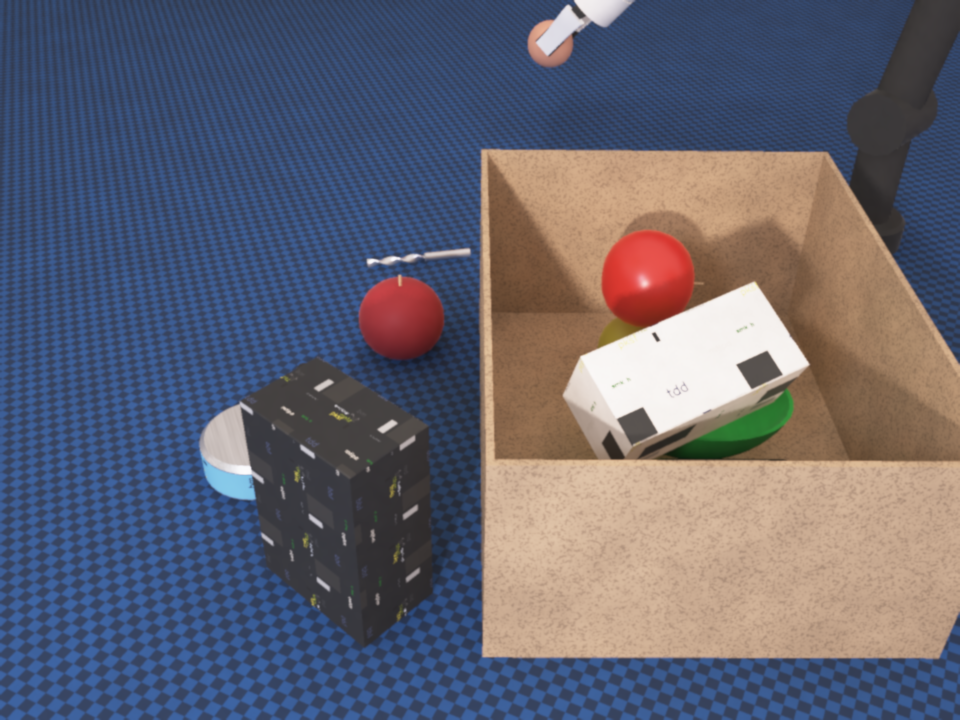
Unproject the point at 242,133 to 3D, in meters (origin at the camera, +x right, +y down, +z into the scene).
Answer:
(-0.301, -0.287, 1.314)

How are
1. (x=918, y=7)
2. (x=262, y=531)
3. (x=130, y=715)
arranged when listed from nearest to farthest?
(x=130, y=715)
(x=262, y=531)
(x=918, y=7)

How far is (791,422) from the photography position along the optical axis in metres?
0.868

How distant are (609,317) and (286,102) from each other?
63.5 cm

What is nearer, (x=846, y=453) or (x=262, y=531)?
(x=262, y=531)

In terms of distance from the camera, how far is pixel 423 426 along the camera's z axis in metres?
0.628

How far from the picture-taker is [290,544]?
0.691 m

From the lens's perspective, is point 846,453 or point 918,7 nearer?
point 846,453

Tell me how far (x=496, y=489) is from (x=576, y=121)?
865mm

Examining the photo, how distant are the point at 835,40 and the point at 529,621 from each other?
4.152 ft

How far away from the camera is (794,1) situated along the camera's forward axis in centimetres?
175.3

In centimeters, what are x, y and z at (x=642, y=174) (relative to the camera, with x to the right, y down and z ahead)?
(14.2, -16.2, 90.7)

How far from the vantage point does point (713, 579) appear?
63.5 cm

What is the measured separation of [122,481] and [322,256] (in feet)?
1.170

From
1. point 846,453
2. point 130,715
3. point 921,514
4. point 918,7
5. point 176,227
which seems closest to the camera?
point 921,514

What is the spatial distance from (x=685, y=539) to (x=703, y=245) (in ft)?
1.331

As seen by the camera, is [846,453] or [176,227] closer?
[846,453]

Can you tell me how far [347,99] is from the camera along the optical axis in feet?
4.605

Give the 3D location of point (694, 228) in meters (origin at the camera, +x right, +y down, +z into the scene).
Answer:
(0.194, -0.119, 0.940)

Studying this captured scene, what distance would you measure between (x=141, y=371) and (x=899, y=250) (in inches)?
30.57

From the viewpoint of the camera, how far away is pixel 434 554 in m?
0.751

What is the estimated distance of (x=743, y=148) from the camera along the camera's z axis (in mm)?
1295

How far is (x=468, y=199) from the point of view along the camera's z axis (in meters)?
1.181
